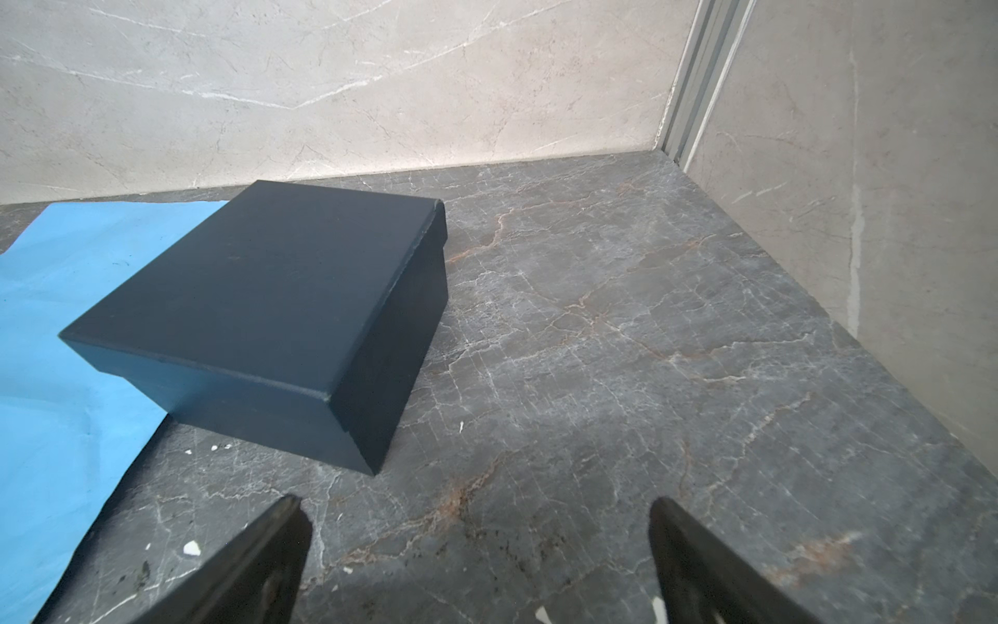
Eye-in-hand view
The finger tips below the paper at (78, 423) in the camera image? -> Yes.
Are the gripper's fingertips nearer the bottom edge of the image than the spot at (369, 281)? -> Yes.
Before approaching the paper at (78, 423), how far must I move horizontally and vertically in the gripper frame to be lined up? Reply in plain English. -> Go 235 mm left and 56 mm down.
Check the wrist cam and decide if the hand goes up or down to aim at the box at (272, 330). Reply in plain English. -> I'd say up.
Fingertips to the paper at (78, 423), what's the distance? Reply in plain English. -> About 258 mm from the paper at (78, 423).
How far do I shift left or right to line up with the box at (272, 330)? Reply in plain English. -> Maybe 89 mm left.
